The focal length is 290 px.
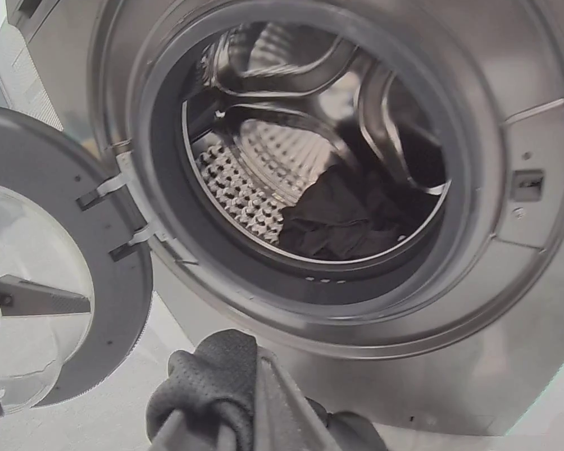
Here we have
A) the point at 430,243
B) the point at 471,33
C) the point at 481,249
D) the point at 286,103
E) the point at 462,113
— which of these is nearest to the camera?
the point at 471,33

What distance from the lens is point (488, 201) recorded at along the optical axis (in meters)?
0.186

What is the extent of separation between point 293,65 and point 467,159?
36.9cm

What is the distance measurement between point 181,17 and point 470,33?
0.198 metres

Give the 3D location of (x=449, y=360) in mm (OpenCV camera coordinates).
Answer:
(185, 148, 290)

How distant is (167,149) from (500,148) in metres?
0.313

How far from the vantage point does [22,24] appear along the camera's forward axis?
0.221 metres

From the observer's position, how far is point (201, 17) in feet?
0.566

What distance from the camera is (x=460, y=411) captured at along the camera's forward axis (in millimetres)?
351

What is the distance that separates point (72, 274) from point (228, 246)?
206 millimetres

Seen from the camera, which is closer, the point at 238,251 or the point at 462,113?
the point at 462,113

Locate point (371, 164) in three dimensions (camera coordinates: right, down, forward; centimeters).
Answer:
(15.6, -10.2, 49.5)

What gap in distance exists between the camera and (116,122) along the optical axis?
27.8 centimetres

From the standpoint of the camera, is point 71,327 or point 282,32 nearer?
point 71,327

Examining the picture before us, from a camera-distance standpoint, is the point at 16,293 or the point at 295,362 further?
the point at 295,362

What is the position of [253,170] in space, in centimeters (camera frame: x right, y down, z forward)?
(-5.8, -11.3, 58.8)

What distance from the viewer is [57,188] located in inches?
10.37

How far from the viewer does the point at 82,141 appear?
313 mm

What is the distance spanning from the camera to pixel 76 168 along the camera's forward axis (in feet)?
0.878

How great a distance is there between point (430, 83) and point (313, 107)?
13.34 inches

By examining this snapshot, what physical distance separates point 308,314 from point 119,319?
25.4 centimetres

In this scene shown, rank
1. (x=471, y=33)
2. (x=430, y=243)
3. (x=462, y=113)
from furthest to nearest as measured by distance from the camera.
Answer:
1. (x=430, y=243)
2. (x=462, y=113)
3. (x=471, y=33)

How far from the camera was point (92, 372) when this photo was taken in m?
0.358
